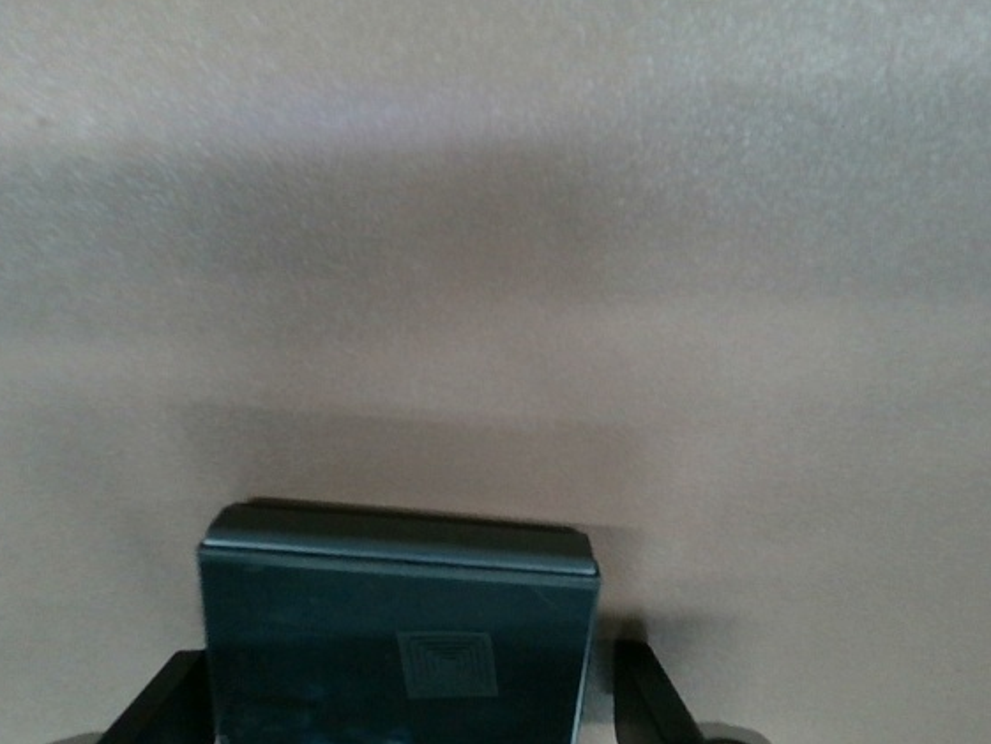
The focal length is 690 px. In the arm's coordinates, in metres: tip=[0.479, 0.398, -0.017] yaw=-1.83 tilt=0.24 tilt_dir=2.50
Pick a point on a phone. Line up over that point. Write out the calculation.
Phone: pixel (400, 684)
Going straight down, the gripper lands at: (415, 659)
Error right in the image ≈ 0.003 m
Error up in the image ≈ 0.020 m (measured in the arm's xy plane; from this camera angle, the point appears below the landing spot)
Image right, in the arm's axes = (cos(yaw), sin(yaw)) = (cos(-1.83), sin(-1.83)) = (-0.256, -0.967)
Image up, in the arm's axes = (-sin(yaw), cos(yaw)) = (0.967, -0.256)
Move = error right · image right + error up · image up = 0.003 · (-0.256, -0.967) + 0.020 · (0.967, -0.256) = (0.019, -0.008) m
Goal = tip + move = (0.479, 0.398) + (0.019, -0.008) = (0.498, 0.390) m
Length of the move = √(0.019² + (-0.008)²) = 0.021 m
Lined up before the move (within 0.02 m)? 0.021 ≥ 0.02, so no
